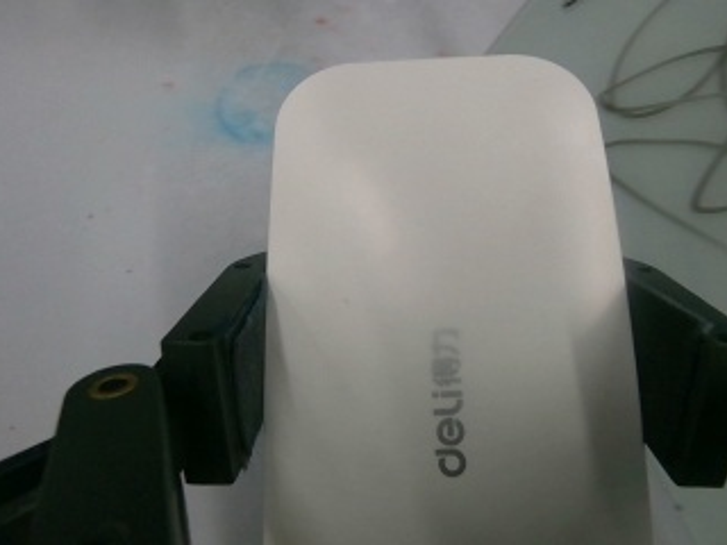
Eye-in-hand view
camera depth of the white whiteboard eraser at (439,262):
8 centimetres
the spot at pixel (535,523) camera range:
8 centimetres
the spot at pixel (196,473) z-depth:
7 centimetres
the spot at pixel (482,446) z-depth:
8 centimetres
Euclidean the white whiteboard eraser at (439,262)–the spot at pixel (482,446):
3 centimetres
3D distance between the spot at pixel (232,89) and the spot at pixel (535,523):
17 centimetres
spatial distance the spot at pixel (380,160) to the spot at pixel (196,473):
6 centimetres
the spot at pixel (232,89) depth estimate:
19 centimetres
